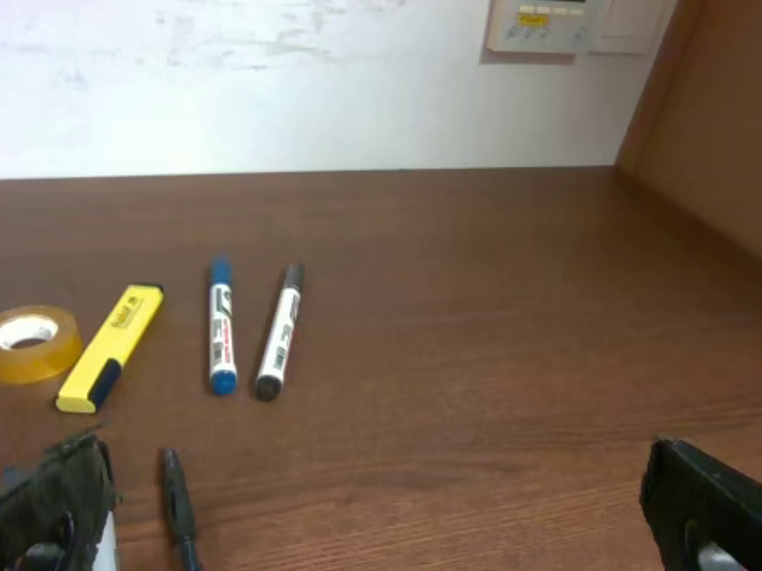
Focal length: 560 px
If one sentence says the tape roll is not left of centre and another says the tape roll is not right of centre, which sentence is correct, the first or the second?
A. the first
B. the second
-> B. the second
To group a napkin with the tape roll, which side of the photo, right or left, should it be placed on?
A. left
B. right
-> A. left
